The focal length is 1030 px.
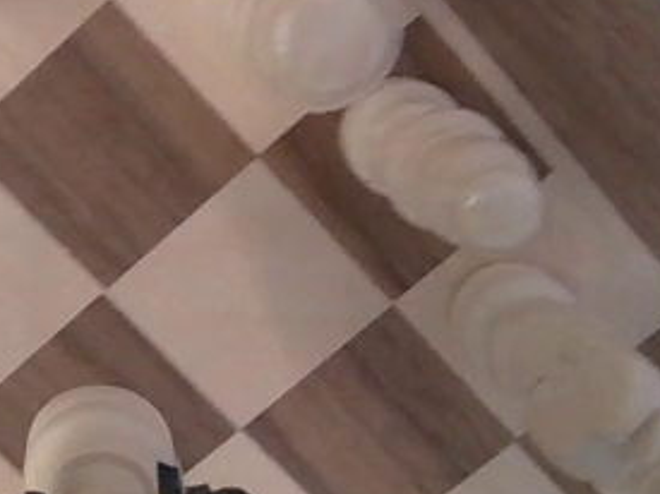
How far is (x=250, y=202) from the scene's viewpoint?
15.0cm

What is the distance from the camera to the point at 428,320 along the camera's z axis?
0.529ft

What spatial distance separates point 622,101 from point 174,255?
0.067 metres

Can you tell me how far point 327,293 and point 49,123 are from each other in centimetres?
4.8

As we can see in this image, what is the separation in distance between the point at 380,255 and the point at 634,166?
3.8 centimetres

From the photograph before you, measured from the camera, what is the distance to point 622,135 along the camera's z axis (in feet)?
0.518

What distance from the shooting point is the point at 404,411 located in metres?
0.165

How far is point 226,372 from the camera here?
15.7cm

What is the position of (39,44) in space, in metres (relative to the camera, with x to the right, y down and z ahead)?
(-0.040, -0.028, 0.136)

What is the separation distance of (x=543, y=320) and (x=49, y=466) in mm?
70

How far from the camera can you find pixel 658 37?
15.4 cm

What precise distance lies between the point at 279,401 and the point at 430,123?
55 mm

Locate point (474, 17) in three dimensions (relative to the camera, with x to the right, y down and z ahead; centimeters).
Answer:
(1.9, -3.2, 14.8)

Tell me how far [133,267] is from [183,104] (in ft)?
0.083

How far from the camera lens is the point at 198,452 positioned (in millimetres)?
161

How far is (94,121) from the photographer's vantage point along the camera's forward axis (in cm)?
14.1

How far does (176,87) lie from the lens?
0.466 feet

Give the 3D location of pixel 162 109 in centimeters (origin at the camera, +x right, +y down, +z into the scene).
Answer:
(-2.4, -1.9, 14.3)
